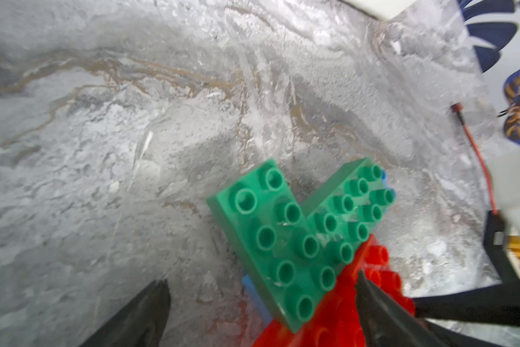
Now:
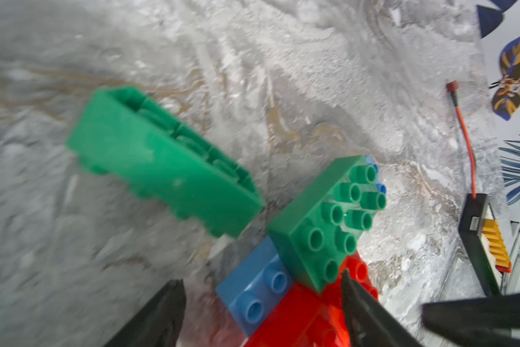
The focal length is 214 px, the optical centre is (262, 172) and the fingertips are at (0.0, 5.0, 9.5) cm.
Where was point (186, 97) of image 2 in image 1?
[230, 88]
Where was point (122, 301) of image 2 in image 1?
[175, 236]
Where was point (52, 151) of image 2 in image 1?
[139, 113]
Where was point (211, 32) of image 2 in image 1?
[250, 46]
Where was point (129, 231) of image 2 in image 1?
[184, 181]
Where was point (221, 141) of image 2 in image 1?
[255, 124]
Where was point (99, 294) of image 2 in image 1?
[159, 226]
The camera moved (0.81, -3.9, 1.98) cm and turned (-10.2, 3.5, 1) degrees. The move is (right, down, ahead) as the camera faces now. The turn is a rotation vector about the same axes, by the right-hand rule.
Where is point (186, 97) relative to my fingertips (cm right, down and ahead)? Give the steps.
Same point in image 1: (230, 88)
Lens distortion: small
With the camera's turn undone = (230, 88) rotated by (10.2, -3.5, -1) degrees = (211, 40)
Disparity in y = 40 - 97 = -57 px
Pixels from centre = 40 - 172 = -132 px
Depth = (focal length · move down - pixels from centre · move ahead) / disparity = (214 · (-3.9) - (-132) · 1.98) / (-57) = (-834.6 - (-261.36)) / (-57) = -573.24 / (-57) = 10.1 cm
Right of the camera ≈ -3.6 cm
Down from the camera ≈ -3.3 cm
Offset = (right, down, depth) - fingertips = (-3.6, -3.3, 10.1) - (0.0, 5.0, 9.5) = (-3.6, -8.3, 0.6) cm
Between the fingers? no
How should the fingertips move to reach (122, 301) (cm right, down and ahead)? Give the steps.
Same point in image 1: (175, 236)
Lens distortion: small
With the camera's turn undone = (175, 236) rotated by (10.2, -3.5, -1) degrees = (164, 199)
Disparity in y = 199 - 301 = -102 px
Pixels from centre = 199 - 172 = 27 px
Depth = (focal length · move down - pixels from centre · move ahead) / disparity = (214 · (-3.9) - 27 · 1.98) / (-102) = (-834.6 - 53.46) / (-102) = -888.06 / (-102) = 8.7 cm
Right of the camera ≈ -5.7 cm
Down from the camera ≈ 4.9 cm
Offset = (right, down, depth) - fingertips = (-5.7, 4.9, 8.7) - (0.0, 5.0, 9.5) = (-5.7, -0.1, -0.8) cm
Between the fingers? no
